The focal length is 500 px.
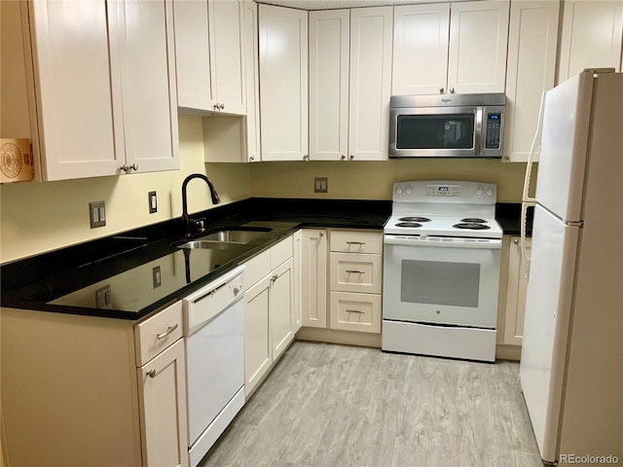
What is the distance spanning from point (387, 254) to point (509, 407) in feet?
3.80

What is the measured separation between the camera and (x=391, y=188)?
3887 mm

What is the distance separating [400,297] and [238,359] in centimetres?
134

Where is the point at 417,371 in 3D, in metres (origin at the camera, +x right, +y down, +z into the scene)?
(0.67, 0.88, 3.19)

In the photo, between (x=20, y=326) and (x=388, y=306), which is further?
(x=388, y=306)

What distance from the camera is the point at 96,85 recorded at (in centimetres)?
181

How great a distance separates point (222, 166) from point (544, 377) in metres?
2.44

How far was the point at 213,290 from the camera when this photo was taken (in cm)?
210

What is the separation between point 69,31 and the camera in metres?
1.67

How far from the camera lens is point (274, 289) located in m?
2.98

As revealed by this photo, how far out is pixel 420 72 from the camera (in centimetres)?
338

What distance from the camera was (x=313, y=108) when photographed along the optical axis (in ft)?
11.9

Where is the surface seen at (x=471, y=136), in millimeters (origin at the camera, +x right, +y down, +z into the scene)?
(1062, -642, 3312)

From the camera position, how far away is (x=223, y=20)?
9.14ft

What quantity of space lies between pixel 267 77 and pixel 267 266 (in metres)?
1.36

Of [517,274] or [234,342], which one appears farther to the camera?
[517,274]

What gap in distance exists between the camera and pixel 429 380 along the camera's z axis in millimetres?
3059

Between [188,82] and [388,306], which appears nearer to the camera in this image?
[188,82]

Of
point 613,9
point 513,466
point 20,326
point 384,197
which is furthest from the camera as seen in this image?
point 384,197

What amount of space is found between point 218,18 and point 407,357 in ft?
7.93

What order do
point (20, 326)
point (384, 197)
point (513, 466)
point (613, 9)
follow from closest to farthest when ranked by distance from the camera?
point (20, 326)
point (513, 466)
point (613, 9)
point (384, 197)

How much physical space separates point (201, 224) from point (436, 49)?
1.93 meters

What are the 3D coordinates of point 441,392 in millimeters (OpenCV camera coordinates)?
(758, 928, 2914)
